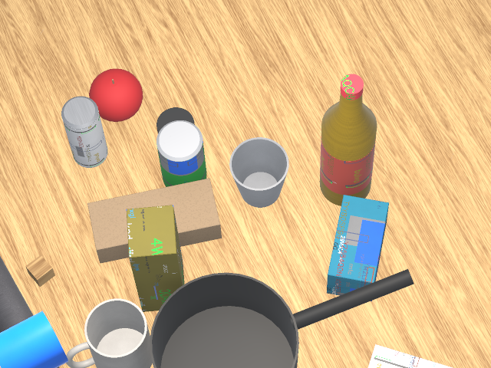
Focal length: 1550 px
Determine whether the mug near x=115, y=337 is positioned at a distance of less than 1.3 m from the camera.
No
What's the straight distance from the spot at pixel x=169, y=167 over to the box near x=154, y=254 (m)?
0.21
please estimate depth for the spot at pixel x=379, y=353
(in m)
2.16
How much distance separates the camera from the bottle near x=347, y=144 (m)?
2.11
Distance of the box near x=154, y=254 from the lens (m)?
2.04
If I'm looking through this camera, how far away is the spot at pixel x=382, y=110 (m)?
2.35
